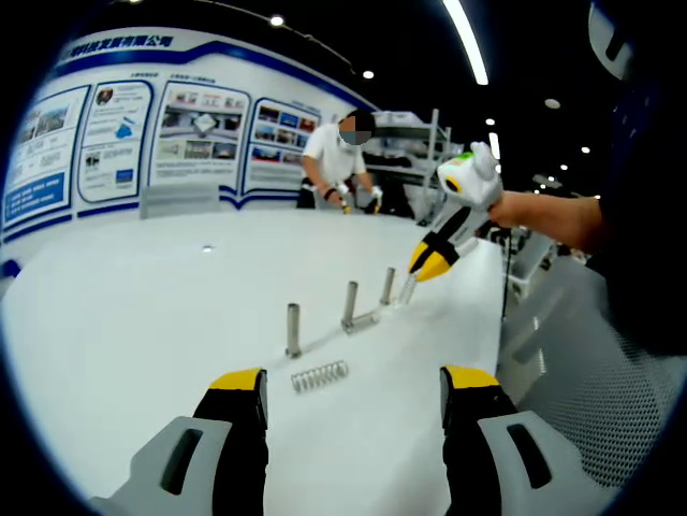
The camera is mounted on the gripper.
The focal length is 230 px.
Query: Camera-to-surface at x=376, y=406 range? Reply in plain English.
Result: 17.1 cm or so.
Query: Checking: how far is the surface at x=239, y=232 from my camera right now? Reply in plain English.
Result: About 65.2 cm.
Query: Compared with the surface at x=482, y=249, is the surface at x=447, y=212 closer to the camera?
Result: yes
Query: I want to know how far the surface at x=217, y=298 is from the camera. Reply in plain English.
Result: Approximately 29.1 cm.
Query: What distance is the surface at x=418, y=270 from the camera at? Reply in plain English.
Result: Its depth is about 31.9 cm.
